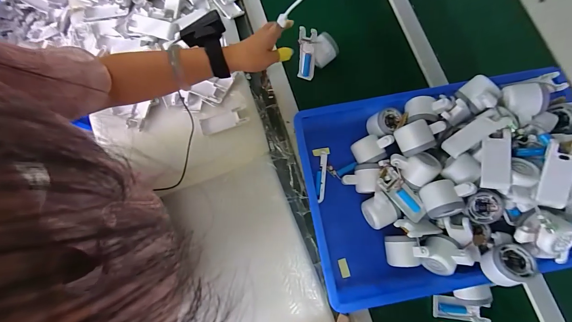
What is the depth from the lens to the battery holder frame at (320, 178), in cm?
53.3
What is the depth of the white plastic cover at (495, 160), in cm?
44.3
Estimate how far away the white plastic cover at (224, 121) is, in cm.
57.6
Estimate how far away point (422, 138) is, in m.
0.466
